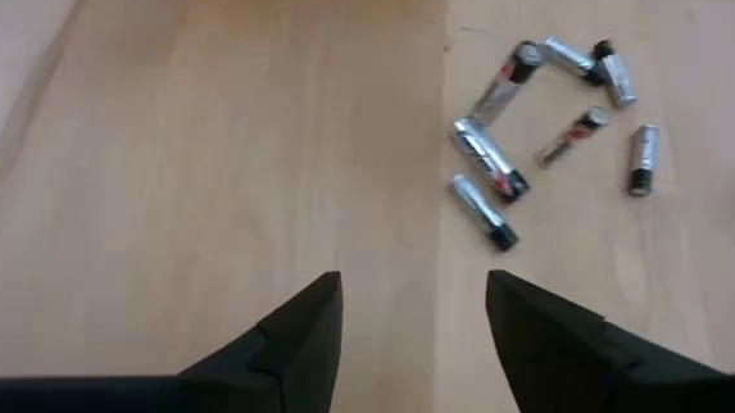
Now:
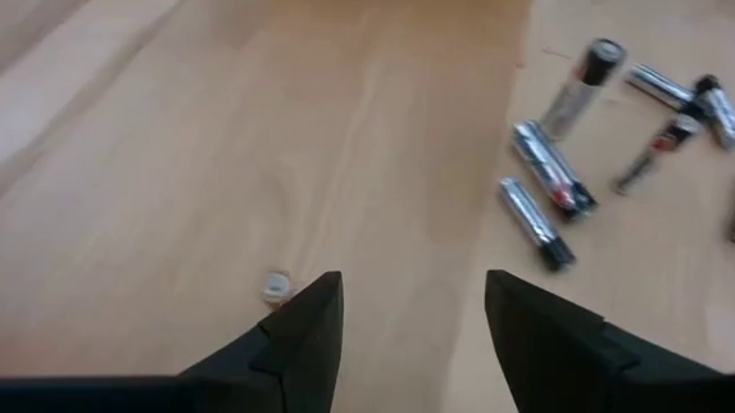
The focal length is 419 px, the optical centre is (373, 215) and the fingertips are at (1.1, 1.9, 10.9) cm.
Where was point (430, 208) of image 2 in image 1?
[392, 212]
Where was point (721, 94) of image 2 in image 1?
[615, 59]
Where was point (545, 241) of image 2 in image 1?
[494, 228]
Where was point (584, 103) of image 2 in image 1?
[511, 96]
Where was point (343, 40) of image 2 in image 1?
[270, 41]
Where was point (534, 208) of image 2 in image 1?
[481, 199]
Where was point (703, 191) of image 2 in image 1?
[605, 153]
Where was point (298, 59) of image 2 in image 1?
[230, 69]
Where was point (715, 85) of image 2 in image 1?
[609, 51]
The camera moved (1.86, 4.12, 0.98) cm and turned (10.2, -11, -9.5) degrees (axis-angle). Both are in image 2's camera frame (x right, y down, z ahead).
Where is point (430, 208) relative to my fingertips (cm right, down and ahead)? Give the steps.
Same point in image 1: (392, 212)
Lens distortion: small
Corrected for the turn = (392, 212) rotated by (-10.2, 11, 9.5) degrees = (469, 298)
Parallax in y = 298 - 208 = 90 px
Pixels from centre = 298 - 215 = 83 px
Depth = (focal length · move down - pixels from centre · move ahead) / parallax = (419 · 4.12 - 83 · 0.98) / 90 = (1726.28 - 81.34) / 90 = 1644.94 / 90 = 18.3 cm
Right of the camera = (x - centre x) · depth / focal length = (430 - 373) · 18.3 / 419 = 2.5 cm
Down from the camera = (y - centre y) · depth / focal length = (208 - 215) · 18.3 / 419 = -0.3 cm
From the fingertips = (right, down, depth) - fingertips = (2.5, -0.3, 18.3) - (1.1, 1.9, 10.9) = (1.4, -2.2, 7.4) cm
Between the fingers? no
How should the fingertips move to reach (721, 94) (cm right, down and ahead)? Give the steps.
Same point in image 1: (615, 59)
Lens distortion: small
Corrected for the turn = (615, 59) rotated by (-10.2, 11, 9.5) degrees = (742, 175)
Parallax in y = 175 - 94 = 81 px
Pixels from centre = 175 - 215 = -40 px
Depth = (focal length · move down - pixels from centre · move ahead) / parallax = (419 · 4.12 - (-40) · 0.98) / 81 = (1726.28 - (-39.2)) / 81 = 1765.48 / 81 = 21.8 cm
Right of the camera ≈ 18.4 cm
Down from the camera ≈ -6.4 cm
From the fingertips = (right, down, depth) - fingertips = (18.4, -6.4, 21.8) - (1.1, 1.9, 10.9) = (17.3, -8.3, 10.9) cm
Between the fingers? no
